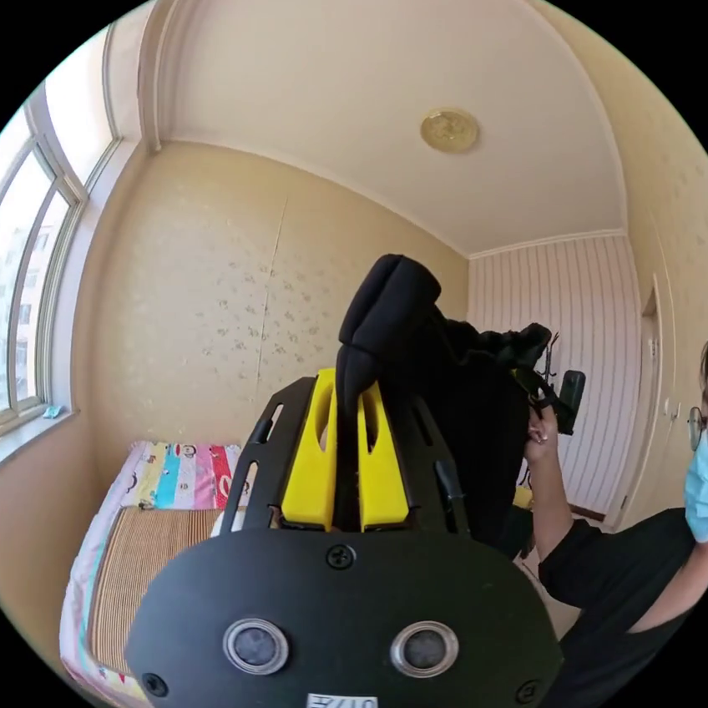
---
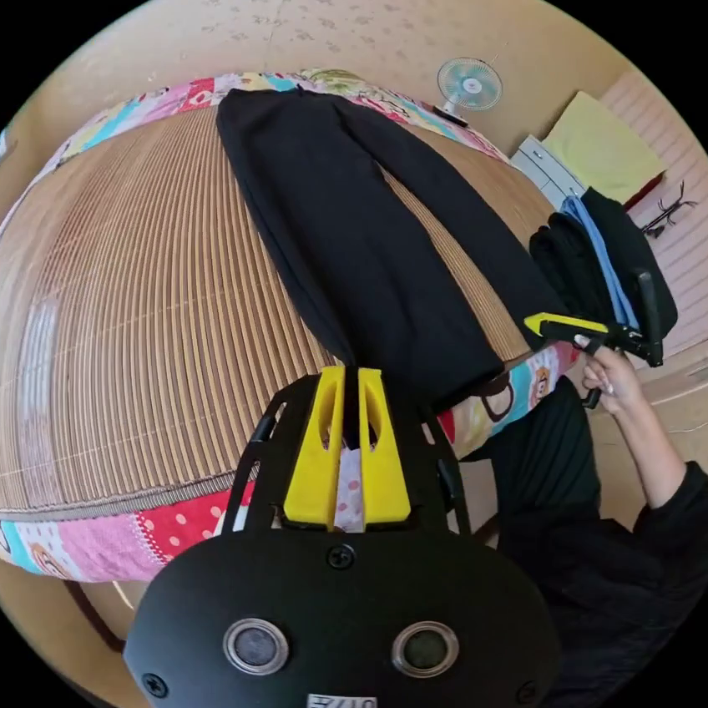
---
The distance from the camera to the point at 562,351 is 0.3 m.
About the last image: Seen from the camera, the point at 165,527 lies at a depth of 0.1 m.
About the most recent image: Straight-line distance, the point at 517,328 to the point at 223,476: 0.4 m.
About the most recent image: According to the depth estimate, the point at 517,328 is 0.3 m from the camera.
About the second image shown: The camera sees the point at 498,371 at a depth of 0.2 m.
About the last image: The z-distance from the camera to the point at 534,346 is 0.3 m.
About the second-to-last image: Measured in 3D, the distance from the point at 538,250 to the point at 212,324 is 3.5 m.
